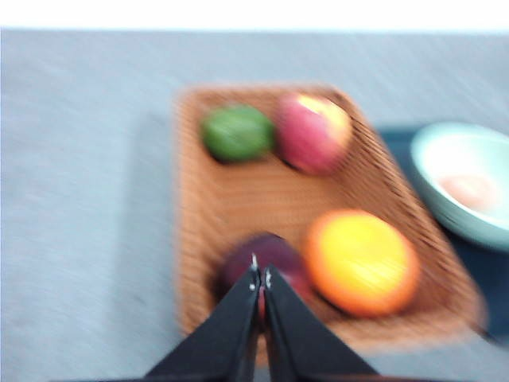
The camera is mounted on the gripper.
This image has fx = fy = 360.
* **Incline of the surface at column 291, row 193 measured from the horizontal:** 2°
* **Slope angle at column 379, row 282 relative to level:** 36°
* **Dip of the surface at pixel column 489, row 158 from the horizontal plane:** 60°
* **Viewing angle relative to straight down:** 45°
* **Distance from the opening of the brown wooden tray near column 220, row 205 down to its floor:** 5.6cm
